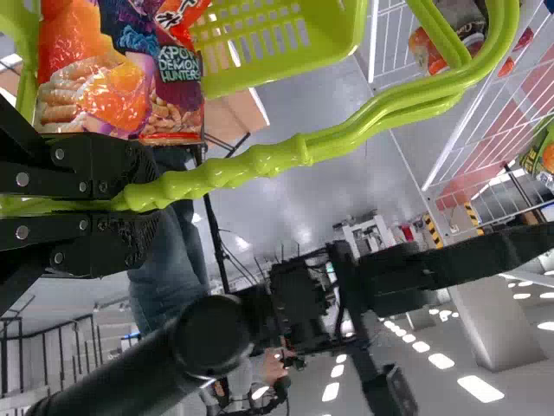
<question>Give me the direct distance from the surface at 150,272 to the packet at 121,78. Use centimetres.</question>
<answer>roughly 87.1cm</answer>
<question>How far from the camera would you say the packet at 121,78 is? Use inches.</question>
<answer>roughly 9.5in</answer>
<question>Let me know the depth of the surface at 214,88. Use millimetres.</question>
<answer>roughly 389mm</answer>
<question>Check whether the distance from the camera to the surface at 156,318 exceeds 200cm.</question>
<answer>no</answer>
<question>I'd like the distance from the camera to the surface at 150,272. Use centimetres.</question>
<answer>roughly 101.7cm</answer>
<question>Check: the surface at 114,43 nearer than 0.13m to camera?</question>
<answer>no</answer>
